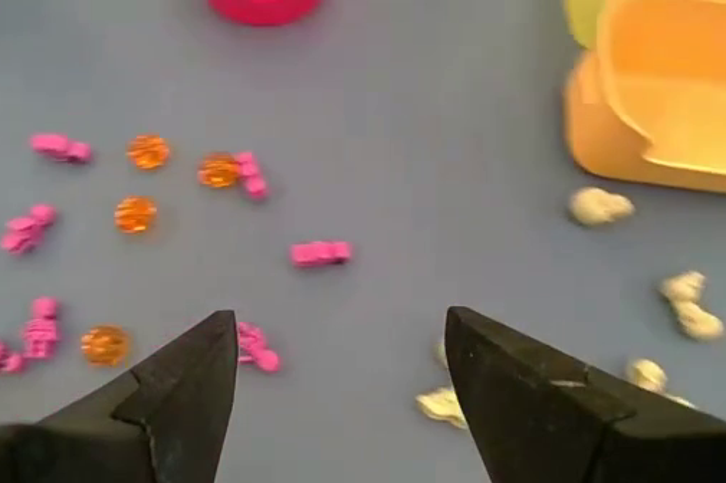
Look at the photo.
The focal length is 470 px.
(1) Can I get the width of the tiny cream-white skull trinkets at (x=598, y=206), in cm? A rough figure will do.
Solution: 2 centimetres
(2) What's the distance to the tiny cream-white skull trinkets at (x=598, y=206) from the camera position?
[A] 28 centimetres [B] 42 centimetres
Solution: A
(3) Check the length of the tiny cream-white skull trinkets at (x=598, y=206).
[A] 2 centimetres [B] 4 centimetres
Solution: B
